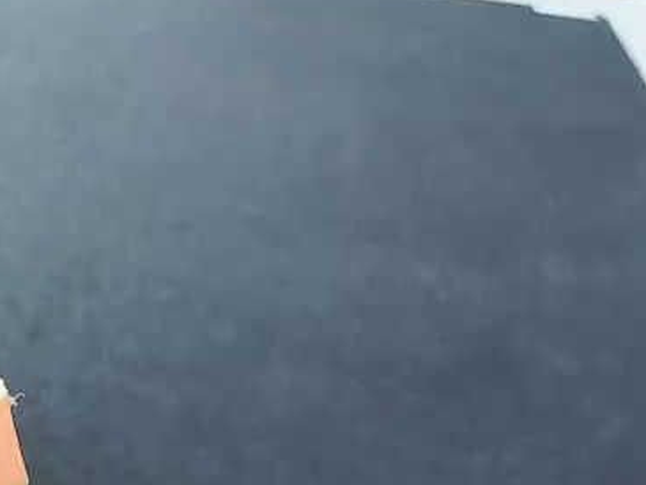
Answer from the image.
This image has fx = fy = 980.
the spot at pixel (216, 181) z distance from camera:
56.5 cm.
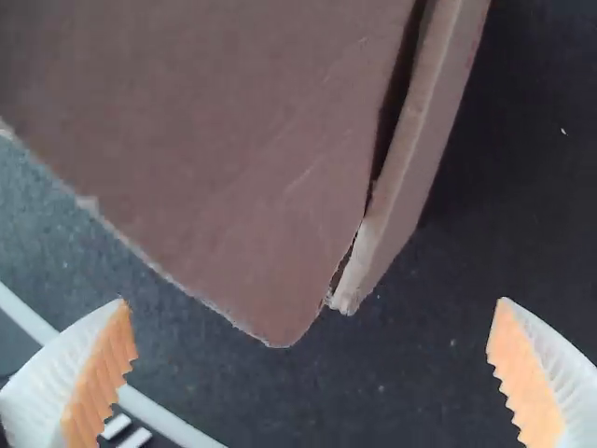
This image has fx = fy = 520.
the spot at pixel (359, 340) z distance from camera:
23.6 cm.
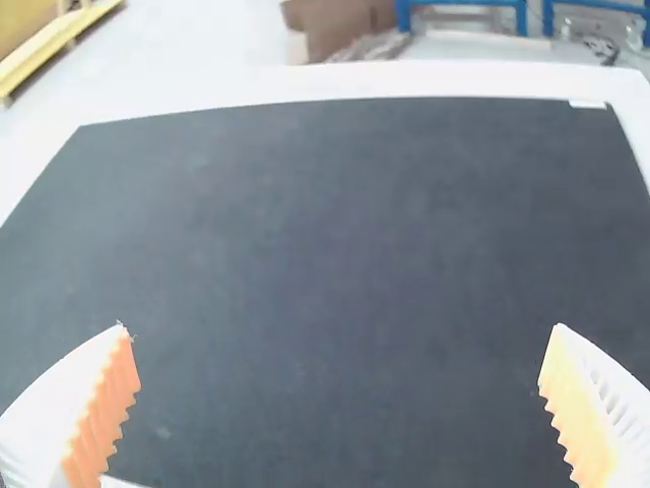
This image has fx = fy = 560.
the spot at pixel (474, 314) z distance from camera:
53.7 cm.
